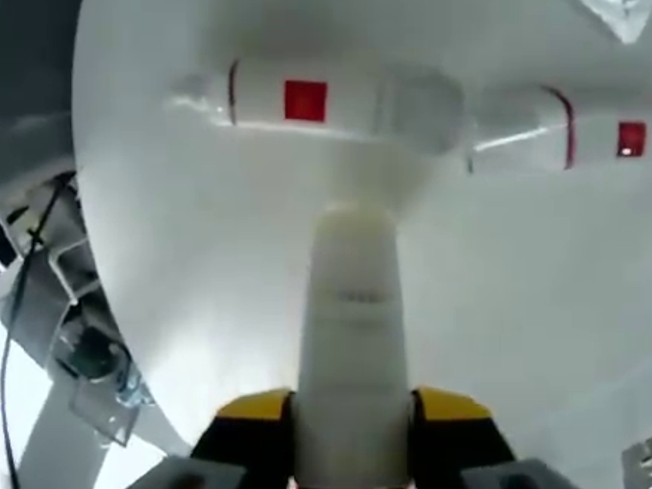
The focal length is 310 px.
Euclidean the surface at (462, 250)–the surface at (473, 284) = 28 mm
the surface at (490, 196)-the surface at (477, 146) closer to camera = the surface at (477, 146)
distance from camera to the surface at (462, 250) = 153 mm
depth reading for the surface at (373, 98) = 97 mm
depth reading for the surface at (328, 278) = 120 mm
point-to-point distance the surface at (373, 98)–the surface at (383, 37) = 31 mm
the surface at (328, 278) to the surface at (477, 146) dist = 75 mm
